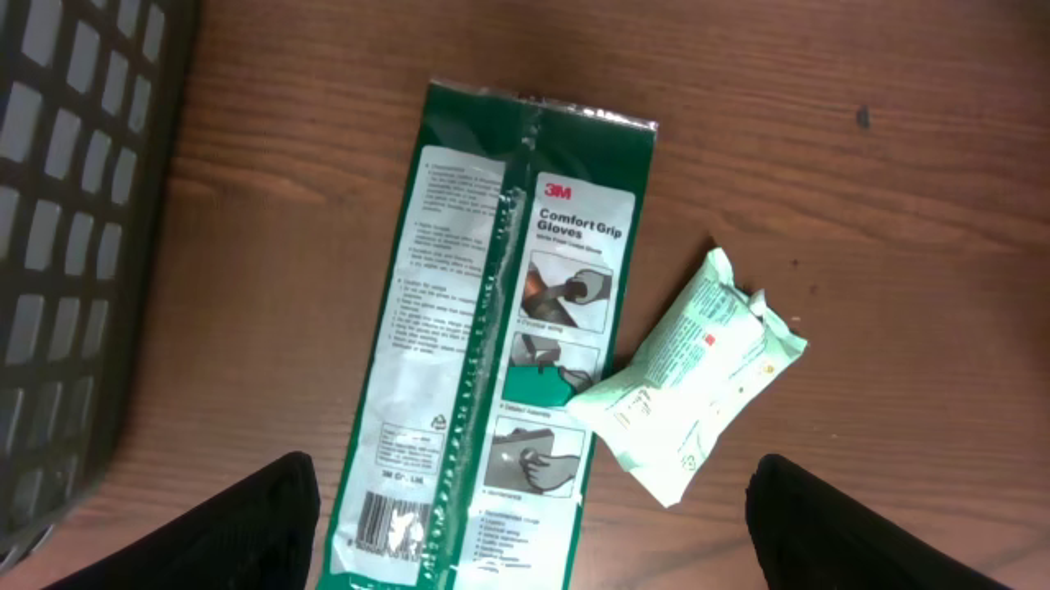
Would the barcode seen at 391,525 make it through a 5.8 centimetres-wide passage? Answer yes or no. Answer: Yes
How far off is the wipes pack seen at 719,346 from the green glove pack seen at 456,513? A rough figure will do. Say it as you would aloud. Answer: Seventeen centimetres
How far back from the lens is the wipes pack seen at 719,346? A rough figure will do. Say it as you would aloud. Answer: Twenty-nine centimetres
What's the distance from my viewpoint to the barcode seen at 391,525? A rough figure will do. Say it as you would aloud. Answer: Twenty-eight centimetres
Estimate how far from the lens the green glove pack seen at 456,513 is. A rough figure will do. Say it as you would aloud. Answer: Twenty-eight centimetres
